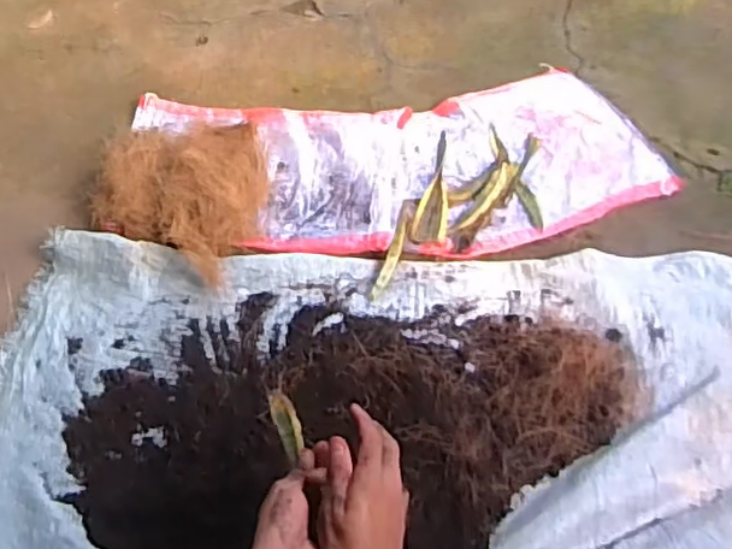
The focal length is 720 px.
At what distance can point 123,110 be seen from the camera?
3.820 feet

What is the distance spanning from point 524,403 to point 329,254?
0.298 meters

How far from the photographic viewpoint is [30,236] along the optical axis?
3.169 feet

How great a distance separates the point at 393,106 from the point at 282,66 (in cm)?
22.9

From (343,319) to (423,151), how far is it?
1.151 ft

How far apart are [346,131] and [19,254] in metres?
0.529

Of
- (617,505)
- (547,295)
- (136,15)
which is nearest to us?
(617,505)

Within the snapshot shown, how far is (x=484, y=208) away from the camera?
1.056 m

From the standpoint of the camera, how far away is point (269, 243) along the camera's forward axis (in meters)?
0.981

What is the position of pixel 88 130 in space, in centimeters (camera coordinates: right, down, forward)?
(-45.7, -23.8, 112.0)

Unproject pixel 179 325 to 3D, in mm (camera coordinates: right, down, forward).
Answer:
(-236, 65, 889)

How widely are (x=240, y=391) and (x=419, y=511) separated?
231 millimetres

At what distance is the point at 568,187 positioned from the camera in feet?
3.638

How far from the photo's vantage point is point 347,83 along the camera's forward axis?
48.89 inches

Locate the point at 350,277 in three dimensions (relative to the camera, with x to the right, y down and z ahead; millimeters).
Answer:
(-23, 3, 950)

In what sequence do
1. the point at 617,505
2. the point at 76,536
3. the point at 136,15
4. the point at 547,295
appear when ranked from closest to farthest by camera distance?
the point at 76,536 → the point at 617,505 → the point at 547,295 → the point at 136,15

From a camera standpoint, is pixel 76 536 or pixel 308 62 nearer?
pixel 76 536

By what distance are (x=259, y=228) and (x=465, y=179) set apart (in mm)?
315

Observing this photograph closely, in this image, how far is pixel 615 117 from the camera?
3.918ft

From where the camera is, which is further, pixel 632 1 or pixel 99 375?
pixel 632 1

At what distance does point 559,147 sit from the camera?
1147 mm

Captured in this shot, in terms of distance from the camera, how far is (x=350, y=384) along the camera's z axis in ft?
2.674
